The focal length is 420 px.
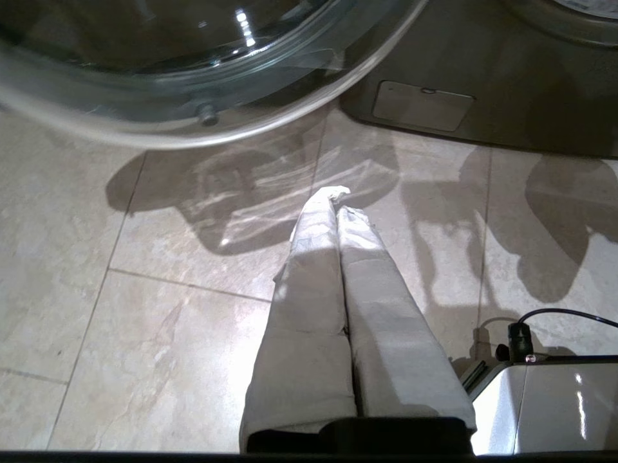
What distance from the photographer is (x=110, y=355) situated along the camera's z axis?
2.278 ft

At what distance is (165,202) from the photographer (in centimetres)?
78.6

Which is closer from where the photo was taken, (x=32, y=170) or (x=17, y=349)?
(x=17, y=349)

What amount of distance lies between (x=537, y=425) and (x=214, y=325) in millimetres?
492

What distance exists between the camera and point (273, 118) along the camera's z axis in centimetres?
34.1

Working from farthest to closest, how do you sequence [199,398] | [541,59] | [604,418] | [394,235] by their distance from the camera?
[394,235], [199,398], [541,59], [604,418]

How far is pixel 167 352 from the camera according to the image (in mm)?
699

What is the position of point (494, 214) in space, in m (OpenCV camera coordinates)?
(0.348, -0.033, 0.793)

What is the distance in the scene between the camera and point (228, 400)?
67.7 cm

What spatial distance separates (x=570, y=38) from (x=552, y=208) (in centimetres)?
34.2

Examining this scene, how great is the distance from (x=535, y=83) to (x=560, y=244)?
12.01 inches

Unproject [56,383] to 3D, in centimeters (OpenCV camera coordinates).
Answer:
(-42.4, 25.5, 67.7)

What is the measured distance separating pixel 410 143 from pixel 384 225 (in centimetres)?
18.4

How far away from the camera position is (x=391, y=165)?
2.698 ft

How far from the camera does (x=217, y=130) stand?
33.1cm

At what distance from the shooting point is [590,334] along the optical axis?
72.3 cm
